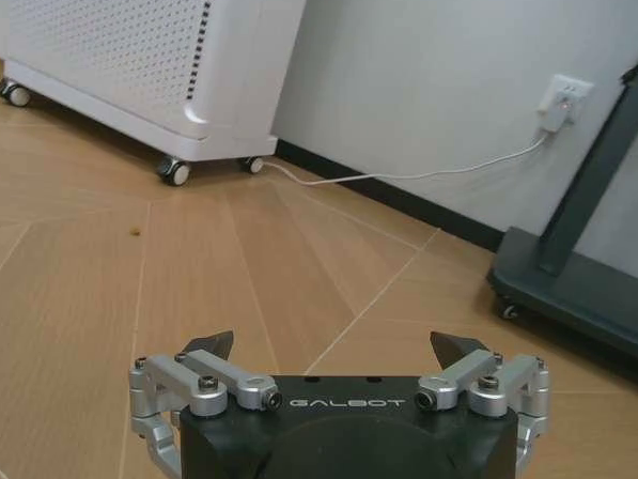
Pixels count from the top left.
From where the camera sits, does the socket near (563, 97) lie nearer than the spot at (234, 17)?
no

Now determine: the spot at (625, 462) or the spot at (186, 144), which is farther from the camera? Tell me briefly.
I think the spot at (186, 144).

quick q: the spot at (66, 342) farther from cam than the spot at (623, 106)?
no

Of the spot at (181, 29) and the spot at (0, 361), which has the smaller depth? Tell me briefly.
The spot at (0, 361) is closest.

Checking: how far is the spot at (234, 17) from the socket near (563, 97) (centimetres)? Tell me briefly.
Roughly 72.3 cm.

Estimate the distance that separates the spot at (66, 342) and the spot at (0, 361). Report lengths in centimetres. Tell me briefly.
I get 5.1 cm.

